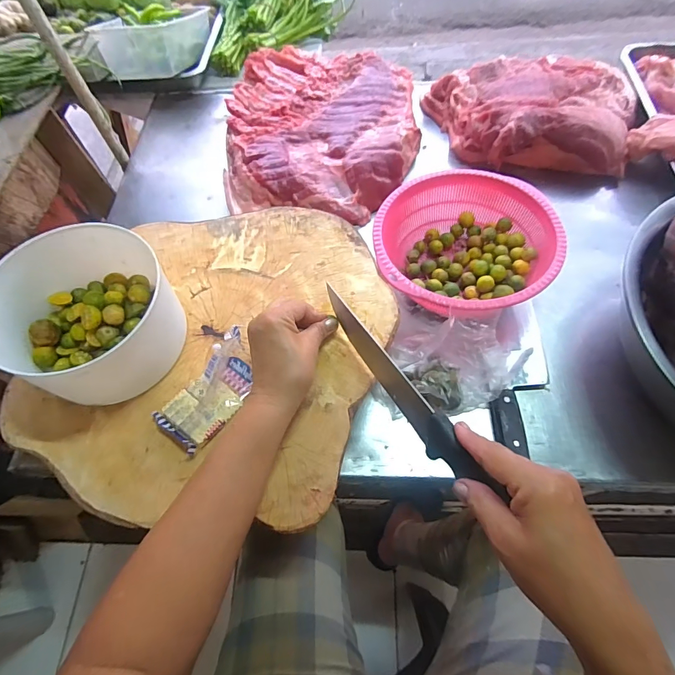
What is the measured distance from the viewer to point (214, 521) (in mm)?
312

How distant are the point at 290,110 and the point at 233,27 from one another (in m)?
0.335

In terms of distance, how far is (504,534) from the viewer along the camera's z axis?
0.265 metres

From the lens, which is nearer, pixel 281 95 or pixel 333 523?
pixel 333 523

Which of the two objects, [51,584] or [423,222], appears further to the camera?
[51,584]

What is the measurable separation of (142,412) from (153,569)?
0.169 m

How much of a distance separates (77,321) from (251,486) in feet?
0.881

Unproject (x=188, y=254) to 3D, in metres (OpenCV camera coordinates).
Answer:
(-0.191, -0.107, 0.513)

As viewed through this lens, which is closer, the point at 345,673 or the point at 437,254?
the point at 345,673

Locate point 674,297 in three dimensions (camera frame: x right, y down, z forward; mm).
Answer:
(385, -45, 457)

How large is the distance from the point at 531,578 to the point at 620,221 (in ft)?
1.919

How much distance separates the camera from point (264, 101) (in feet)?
2.353

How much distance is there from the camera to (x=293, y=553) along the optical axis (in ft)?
1.487

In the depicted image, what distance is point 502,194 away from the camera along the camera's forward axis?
1.904 ft

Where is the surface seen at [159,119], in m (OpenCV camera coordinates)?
(-0.350, -0.429, 0.788)

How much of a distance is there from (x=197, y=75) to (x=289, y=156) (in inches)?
14.16

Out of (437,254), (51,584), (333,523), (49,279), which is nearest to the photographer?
(49,279)

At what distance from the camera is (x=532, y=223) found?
0.552 m

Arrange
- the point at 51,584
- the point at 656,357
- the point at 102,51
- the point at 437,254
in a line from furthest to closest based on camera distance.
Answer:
the point at 51,584 → the point at 102,51 → the point at 437,254 → the point at 656,357

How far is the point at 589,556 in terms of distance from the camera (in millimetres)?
240

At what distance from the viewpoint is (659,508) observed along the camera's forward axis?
2.928 ft

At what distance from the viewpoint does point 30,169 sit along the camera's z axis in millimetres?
621

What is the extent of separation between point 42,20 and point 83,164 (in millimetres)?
228
